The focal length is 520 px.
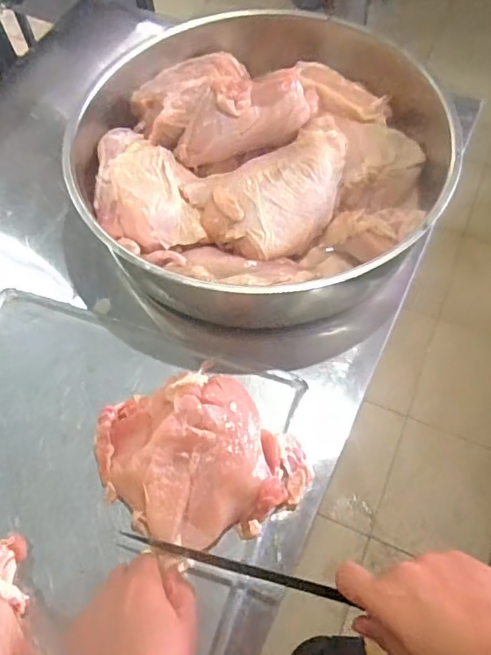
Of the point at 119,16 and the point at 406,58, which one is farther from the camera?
the point at 119,16

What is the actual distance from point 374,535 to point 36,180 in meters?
0.978

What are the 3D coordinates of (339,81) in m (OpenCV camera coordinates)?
(0.100, -0.262, 0.557)

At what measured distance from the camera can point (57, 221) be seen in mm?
581

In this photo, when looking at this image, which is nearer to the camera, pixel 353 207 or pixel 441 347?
pixel 353 207

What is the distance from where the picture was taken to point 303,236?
49.6 centimetres

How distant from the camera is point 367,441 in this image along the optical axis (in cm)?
122.7

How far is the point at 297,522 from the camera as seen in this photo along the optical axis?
16.59 inches

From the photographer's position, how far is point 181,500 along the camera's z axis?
1.355ft

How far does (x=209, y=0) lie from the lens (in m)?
2.155

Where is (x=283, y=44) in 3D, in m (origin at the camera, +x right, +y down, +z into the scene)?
(0.045, -0.338, 0.622)

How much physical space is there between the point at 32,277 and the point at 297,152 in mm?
302

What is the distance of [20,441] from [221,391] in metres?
0.185

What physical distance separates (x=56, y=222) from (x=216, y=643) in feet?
1.459

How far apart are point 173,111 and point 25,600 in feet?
1.513

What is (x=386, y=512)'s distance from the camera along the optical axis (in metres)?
1.164

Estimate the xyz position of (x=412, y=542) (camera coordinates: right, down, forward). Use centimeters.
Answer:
(35.7, 46.1, 112.5)

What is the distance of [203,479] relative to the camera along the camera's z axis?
1.359 ft

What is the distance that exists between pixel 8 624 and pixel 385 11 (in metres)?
2.050

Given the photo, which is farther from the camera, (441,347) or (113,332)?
(441,347)

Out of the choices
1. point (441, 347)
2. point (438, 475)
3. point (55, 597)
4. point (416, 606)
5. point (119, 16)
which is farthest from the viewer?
point (441, 347)

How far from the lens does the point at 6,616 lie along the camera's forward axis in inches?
14.72

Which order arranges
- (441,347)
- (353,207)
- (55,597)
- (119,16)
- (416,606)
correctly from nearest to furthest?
1. (416,606)
2. (55,597)
3. (353,207)
4. (119,16)
5. (441,347)
